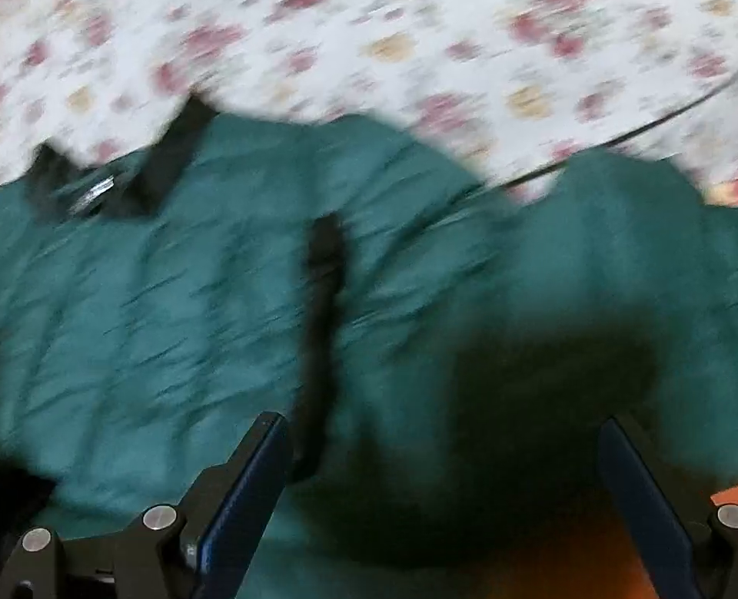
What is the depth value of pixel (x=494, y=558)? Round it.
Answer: approximately 0.15 m
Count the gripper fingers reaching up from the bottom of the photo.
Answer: Two gripper fingers
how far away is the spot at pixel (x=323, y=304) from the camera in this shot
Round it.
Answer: approximately 0.19 m
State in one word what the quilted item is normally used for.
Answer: Wearing
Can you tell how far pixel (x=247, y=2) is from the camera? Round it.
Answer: approximately 0.28 m
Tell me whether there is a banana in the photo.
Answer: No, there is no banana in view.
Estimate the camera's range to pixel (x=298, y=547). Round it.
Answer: approximately 0.16 m
